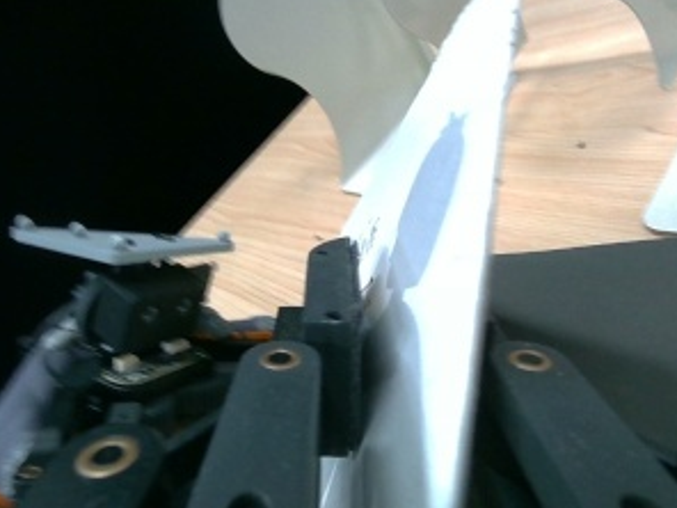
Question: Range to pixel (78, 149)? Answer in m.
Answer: The camera is separated from pixel (78, 149) by 1.039 metres.

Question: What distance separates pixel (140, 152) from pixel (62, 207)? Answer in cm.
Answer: The vector from pixel (140, 152) to pixel (62, 207) has a length of 20.1 centimetres.

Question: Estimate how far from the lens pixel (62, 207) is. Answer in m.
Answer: Pixel (62, 207) sits 1.041 metres from the camera.

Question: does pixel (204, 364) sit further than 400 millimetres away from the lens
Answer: no

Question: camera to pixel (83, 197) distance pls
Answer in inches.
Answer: The range from the camera to pixel (83, 197) is 41.7 inches.

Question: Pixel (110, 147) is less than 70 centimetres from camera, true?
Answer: no

